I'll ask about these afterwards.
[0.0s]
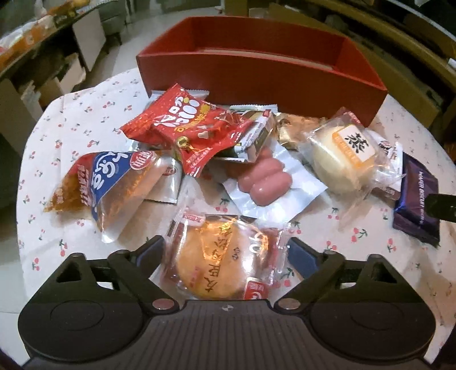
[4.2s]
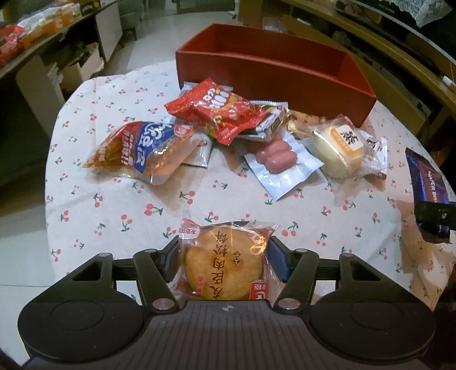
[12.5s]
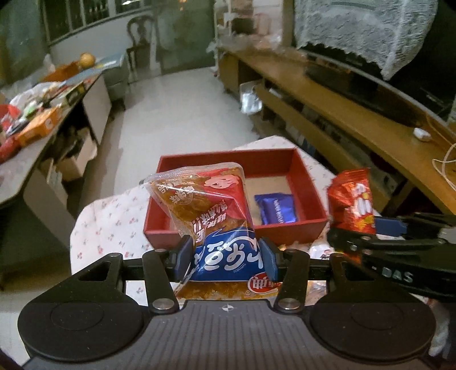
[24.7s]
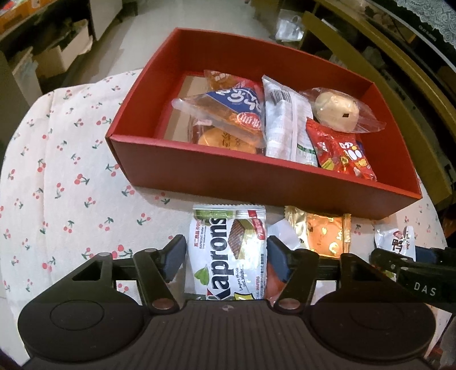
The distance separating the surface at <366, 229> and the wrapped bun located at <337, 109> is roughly 138 millimeters.
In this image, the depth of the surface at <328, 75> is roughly 238 millimeters.
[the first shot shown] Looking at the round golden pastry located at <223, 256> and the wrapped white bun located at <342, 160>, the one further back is the wrapped white bun.
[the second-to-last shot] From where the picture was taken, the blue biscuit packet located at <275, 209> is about 390 millimeters away.
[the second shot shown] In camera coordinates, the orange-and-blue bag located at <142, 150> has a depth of 182 millimeters.
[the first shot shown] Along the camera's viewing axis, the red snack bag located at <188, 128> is 162 millimeters out.
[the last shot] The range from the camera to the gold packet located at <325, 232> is 183 millimeters.
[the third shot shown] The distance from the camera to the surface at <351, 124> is 425 millimeters.
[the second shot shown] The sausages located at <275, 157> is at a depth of 214 millimeters.
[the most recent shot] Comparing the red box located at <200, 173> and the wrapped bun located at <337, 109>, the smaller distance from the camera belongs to the red box.
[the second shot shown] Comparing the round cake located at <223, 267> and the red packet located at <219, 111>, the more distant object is the red packet.
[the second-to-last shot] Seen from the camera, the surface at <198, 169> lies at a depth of 173 millimeters.
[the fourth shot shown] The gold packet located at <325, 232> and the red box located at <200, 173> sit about 125 millimeters from each other.
